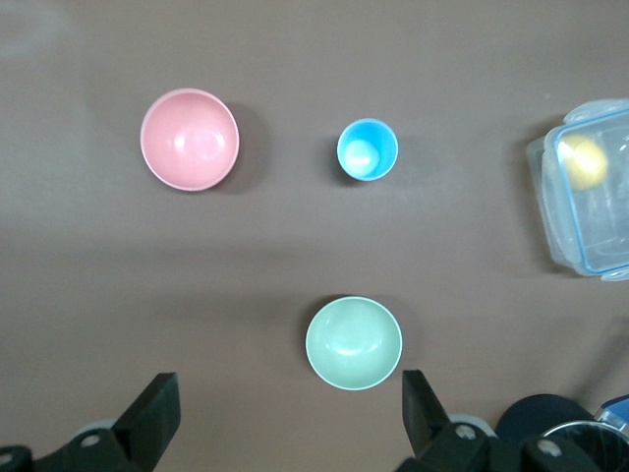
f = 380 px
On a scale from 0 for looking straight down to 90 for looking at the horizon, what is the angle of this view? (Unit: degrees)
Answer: About 5 degrees.
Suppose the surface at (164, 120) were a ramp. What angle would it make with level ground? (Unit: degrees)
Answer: About 47 degrees.
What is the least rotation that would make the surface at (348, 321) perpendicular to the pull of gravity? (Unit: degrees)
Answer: About 8 degrees.
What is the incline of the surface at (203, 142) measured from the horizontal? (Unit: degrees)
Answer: About 2 degrees.
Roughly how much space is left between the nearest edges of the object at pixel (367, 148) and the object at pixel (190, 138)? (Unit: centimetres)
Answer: About 14 cm.
